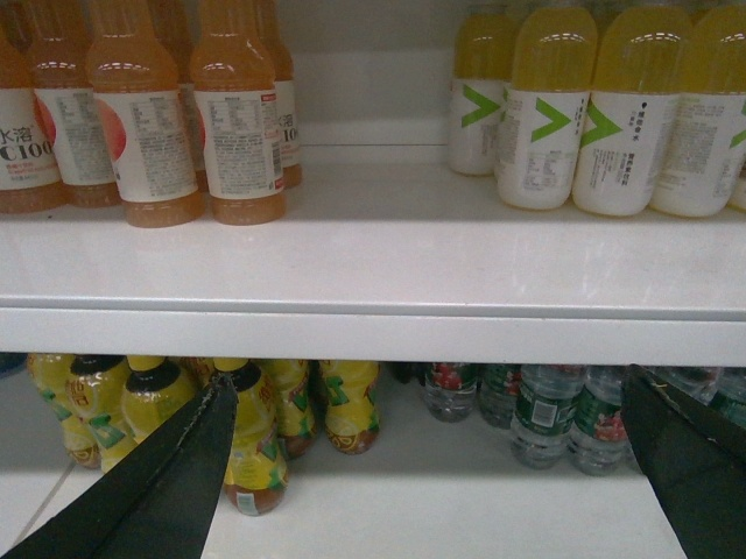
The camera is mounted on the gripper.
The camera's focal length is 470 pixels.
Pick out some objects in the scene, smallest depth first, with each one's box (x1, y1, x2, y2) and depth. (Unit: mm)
orange juice bottle: [86, 0, 204, 227], 340 mm
orange juice bottle: [191, 0, 286, 225], 341 mm
yellow juice bottle: [572, 0, 691, 217], 358 mm
orange juice bottle: [148, 0, 207, 192], 366 mm
yellow juice bottle: [650, 0, 746, 217], 373 mm
yellow juice bottle: [495, 0, 597, 210], 381 mm
orange juice bottle: [26, 0, 121, 207], 385 mm
orange juice bottle: [0, 27, 66, 213], 411 mm
yellow tea bottle: [121, 355, 198, 444], 414 mm
yellow tea bottle: [65, 355, 136, 473], 433 mm
yellow juice bottle: [448, 5, 518, 176], 456 mm
yellow tea bottle: [213, 358, 288, 516], 462 mm
yellow tea bottle: [26, 354, 100, 468], 463 mm
orange juice bottle: [253, 0, 302, 187], 475 mm
clear water bottle: [511, 365, 584, 469], 500 mm
clear water bottle: [568, 366, 627, 476], 500 mm
yellow tea bottle: [319, 360, 380, 454], 522 mm
clear water bottle: [478, 365, 521, 430], 567 mm
clear water bottle: [424, 362, 478, 423], 574 mm

